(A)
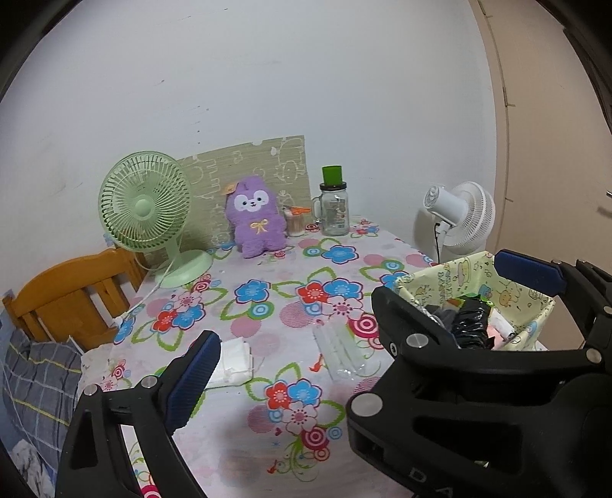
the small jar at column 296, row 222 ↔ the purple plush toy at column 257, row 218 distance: 12.4cm
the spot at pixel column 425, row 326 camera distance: 7.2cm
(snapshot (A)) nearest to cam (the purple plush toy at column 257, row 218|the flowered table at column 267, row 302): the flowered table
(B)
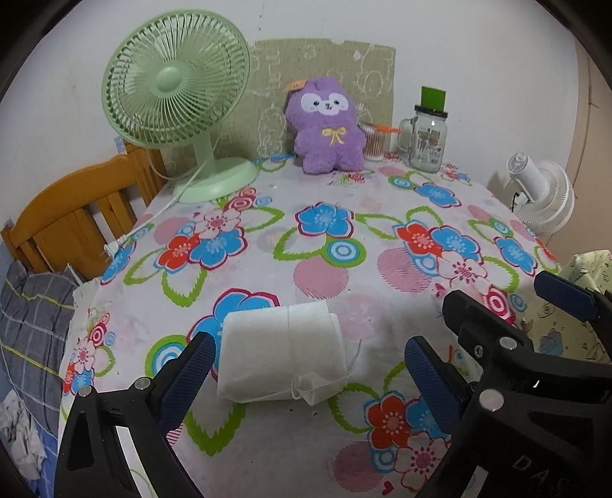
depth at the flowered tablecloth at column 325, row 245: 26.3cm
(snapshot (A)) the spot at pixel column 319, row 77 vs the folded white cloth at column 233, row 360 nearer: the folded white cloth at column 233, row 360
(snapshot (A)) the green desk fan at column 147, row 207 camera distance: 37.1cm
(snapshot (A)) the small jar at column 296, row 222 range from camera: 65.1cm
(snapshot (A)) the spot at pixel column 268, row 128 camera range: 58.5cm
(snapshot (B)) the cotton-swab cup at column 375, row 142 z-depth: 43.2cm
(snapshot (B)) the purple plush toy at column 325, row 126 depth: 36.4cm
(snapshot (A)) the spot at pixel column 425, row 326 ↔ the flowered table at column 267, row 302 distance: 37.4cm
